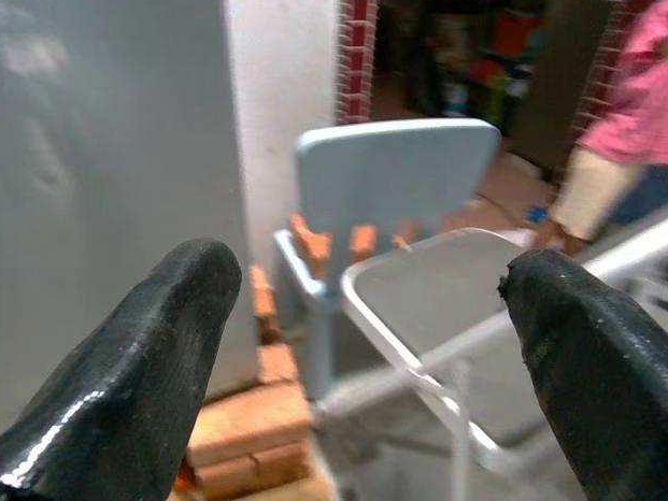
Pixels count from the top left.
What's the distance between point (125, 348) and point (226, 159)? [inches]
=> About 19.8 inches.
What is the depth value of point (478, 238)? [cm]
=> Looks like 82.3 centimetres.
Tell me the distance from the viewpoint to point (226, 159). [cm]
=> About 53.7 centimetres.
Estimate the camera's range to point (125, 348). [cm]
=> Depth: 6.1 centimetres.
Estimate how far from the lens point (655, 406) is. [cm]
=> Depth: 5.9 centimetres.
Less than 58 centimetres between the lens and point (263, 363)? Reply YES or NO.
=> NO
